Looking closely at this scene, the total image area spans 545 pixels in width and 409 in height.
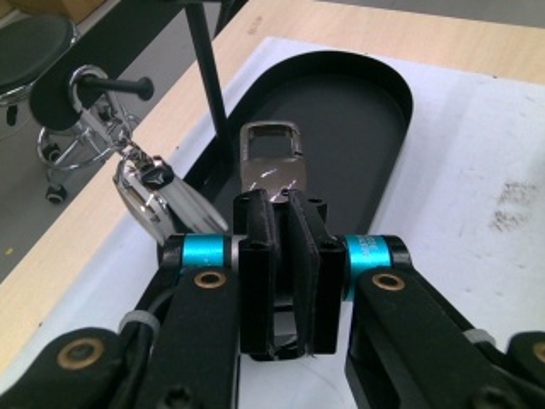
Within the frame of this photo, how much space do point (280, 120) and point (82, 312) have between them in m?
0.258

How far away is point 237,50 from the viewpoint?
0.484 metres

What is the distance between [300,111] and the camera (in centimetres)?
38.2

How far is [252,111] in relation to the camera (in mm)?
383

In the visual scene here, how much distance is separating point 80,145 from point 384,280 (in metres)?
1.385

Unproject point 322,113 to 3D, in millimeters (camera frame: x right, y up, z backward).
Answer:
(50, 92, -378)

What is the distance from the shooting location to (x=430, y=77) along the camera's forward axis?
0.389 m

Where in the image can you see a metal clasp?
(271, 162)

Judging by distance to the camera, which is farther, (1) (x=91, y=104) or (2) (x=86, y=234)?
(2) (x=86, y=234)

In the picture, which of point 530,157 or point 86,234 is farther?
point 86,234

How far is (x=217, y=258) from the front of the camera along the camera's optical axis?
0.085m

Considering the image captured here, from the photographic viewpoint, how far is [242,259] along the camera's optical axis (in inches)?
3.23

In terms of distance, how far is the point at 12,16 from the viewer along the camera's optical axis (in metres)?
1.938

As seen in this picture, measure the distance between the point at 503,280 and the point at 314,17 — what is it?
1.294ft

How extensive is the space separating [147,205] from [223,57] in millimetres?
342

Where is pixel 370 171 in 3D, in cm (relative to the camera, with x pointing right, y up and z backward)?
(8.5, 2.9, -33.2)

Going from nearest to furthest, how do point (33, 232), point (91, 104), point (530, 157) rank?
point (91, 104), point (530, 157), point (33, 232)

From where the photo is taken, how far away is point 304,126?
371 millimetres
